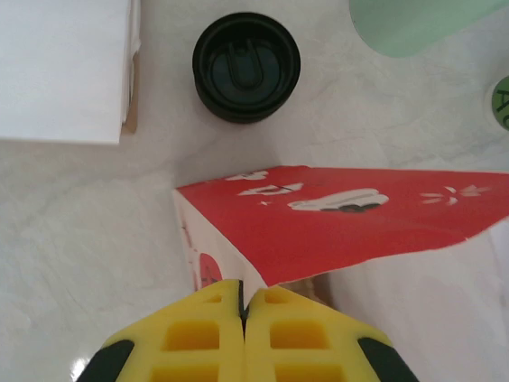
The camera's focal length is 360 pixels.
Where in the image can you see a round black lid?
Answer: x=246, y=67
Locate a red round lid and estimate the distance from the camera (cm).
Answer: The camera can't see the red round lid from here.
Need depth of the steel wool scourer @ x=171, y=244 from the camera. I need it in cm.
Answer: This image doesn't seem to have a steel wool scourer in it.
